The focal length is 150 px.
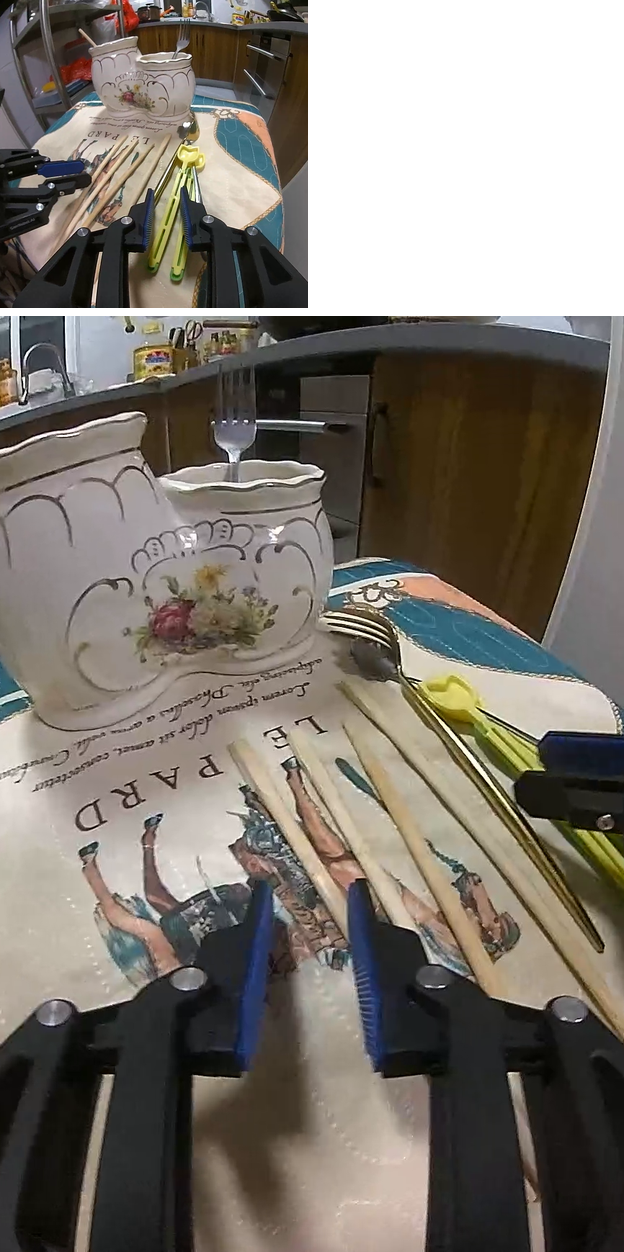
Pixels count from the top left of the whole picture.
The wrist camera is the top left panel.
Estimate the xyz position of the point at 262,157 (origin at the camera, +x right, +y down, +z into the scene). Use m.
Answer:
(0.140, 0.004, 0.151)

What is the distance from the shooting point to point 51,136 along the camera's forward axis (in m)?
0.247

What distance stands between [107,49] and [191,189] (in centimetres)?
21.1

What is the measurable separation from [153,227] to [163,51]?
5.569ft

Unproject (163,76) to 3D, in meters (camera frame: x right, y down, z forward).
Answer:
(0.010, -0.098, 0.167)

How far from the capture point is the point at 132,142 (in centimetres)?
19.4

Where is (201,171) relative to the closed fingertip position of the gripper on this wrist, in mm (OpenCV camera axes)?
(38, -19, 26)

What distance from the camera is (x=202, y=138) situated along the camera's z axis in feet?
0.624

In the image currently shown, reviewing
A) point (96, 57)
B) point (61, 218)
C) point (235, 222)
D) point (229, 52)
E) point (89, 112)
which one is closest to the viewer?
point (235, 222)

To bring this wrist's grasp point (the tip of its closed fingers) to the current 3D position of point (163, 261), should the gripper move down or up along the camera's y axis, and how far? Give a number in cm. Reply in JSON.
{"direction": "down", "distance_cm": 5.0}

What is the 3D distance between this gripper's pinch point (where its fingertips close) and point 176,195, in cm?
0.7

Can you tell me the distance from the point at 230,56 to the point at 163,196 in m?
1.642

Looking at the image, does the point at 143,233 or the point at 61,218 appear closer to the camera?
the point at 143,233

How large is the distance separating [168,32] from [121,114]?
59.23 inches

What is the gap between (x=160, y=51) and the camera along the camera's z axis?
132.3 cm

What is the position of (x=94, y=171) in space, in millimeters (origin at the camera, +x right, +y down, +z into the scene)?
(-76, 22, 172)

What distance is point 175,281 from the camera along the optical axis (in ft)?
0.272

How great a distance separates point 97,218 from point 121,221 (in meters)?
0.069

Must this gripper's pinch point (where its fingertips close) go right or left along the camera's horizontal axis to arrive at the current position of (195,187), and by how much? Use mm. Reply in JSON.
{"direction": "right", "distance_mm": 26}

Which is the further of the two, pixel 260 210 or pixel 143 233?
pixel 260 210

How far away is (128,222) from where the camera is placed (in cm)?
7.7

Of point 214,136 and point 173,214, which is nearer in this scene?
point 173,214

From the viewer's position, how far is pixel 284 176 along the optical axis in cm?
36.4

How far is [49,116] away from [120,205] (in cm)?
87.7

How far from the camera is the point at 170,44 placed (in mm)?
1236

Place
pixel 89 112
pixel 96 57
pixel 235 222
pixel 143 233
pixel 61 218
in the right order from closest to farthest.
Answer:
pixel 143 233 < pixel 235 222 < pixel 61 218 < pixel 96 57 < pixel 89 112

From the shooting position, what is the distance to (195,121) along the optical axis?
189 millimetres
